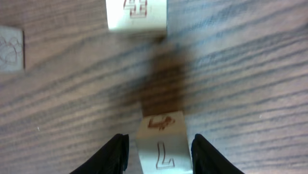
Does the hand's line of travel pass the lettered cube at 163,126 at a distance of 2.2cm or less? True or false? True
